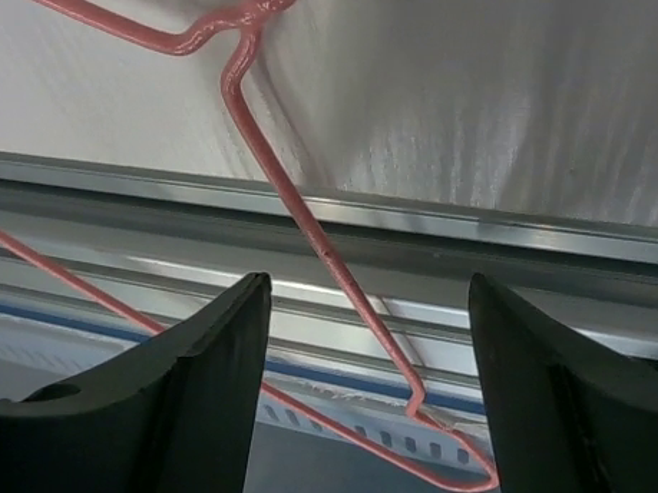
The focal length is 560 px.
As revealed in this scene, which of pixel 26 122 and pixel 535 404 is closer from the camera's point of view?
pixel 535 404

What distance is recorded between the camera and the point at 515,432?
0.104 metres

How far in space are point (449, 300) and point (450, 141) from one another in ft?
0.205

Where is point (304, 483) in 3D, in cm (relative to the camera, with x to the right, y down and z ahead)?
(-1.5, 14.7, 35.8)

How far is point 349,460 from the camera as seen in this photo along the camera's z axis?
0.294 metres

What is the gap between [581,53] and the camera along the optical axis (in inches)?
3.37

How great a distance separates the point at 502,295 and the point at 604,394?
53 mm

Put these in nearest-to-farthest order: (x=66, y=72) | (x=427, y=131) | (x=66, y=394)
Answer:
(x=66, y=394)
(x=427, y=131)
(x=66, y=72)

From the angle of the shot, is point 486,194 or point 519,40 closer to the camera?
point 519,40

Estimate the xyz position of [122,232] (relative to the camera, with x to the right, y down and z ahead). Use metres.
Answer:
(-0.069, -0.005, 0.195)

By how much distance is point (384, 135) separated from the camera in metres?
0.113

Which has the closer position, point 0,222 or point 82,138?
point 82,138

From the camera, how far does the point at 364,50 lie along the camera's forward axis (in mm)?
99

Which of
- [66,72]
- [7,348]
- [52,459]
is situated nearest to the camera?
[52,459]

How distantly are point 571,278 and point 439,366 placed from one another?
0.056 m

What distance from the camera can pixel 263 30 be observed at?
10.3cm

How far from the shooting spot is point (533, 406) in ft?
0.301

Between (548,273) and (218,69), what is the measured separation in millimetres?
102

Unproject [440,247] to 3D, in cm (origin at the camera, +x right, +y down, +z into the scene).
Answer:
(3.3, 0.0, 16.3)

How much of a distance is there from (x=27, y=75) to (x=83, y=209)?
0.243ft

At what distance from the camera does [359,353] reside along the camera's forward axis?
199 mm

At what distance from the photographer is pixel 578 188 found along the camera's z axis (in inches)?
4.22
